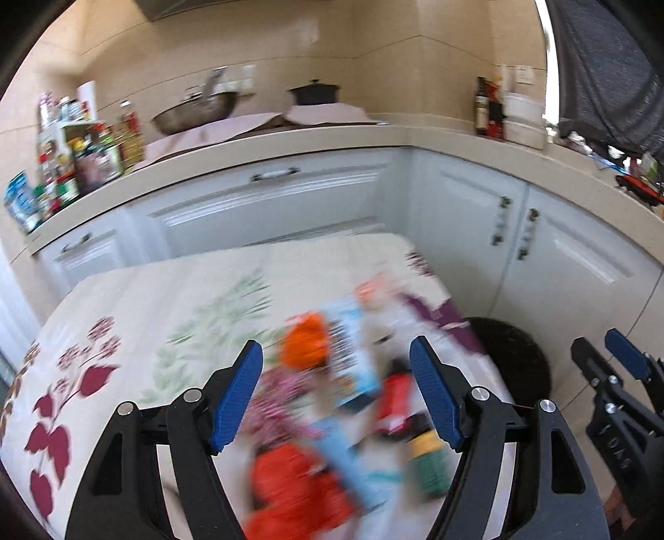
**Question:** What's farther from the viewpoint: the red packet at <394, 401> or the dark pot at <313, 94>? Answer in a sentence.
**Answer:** In terms of distance to the camera, between the red packet at <394, 401> and the dark pot at <313, 94> the larger belongs to the dark pot.

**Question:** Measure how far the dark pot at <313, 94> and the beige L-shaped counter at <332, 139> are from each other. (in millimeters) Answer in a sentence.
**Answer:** Between the dark pot at <313, 94> and the beige L-shaped counter at <332, 139>, the distance is 325 mm.

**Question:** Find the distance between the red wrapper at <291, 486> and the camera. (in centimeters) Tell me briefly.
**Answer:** The red wrapper at <291, 486> sits 10.8 cm from the camera.

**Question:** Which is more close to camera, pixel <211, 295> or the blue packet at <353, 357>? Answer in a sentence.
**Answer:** Comparing how far pixel <211, 295> and the blue packet at <353, 357> are from the camera, the nearer is the blue packet at <353, 357>.

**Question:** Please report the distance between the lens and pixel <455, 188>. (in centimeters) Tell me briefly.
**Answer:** Pixel <455, 188> has a depth from the camera of 57.9 cm.

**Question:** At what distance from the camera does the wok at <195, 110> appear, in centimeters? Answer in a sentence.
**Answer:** In camera coordinates, the wok at <195, 110> has a depth of 53.5 cm.

